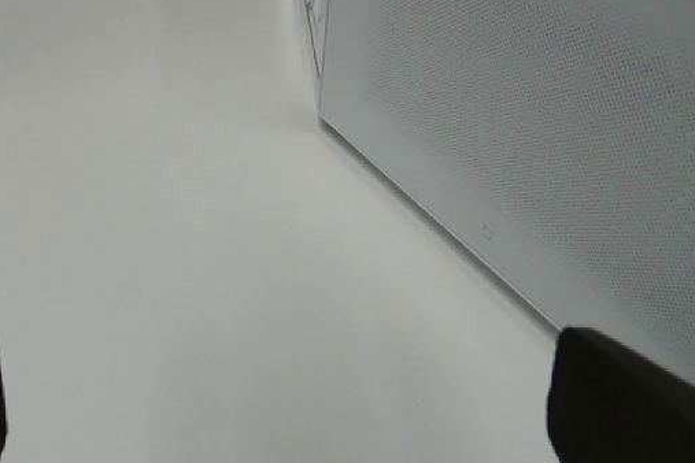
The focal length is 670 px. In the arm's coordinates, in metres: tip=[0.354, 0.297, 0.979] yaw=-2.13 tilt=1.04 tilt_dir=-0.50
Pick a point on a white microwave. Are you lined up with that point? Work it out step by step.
White microwave: pixel (517, 55)
Spot straight below the gripper: below the image
Gap right in the image ≈ 0.106 m
Gap up in the image ≈ 0.207 m
Image right, in the arm's axes = (cos(yaw), sin(yaw)) = (cos(-2.13), sin(-2.13)) = (-0.531, -0.848)
Image up, in the arm's axes = (-sin(yaw), cos(yaw)) = (0.848, -0.531)
Move = gap right × image right + gap up × image up = 0.106 × (-0.531, -0.848) + 0.207 × (0.848, -0.531) = (0.119, -0.200) m
Goal = tip + move = (0.354, 0.297) + (0.119, -0.200) = (0.473, 0.097) m
Distance to move = √(0.119² + (-0.200)²) = 0.233 m
Lined up (within 0.02 m)? 0.233 ≥ 0.02, so no
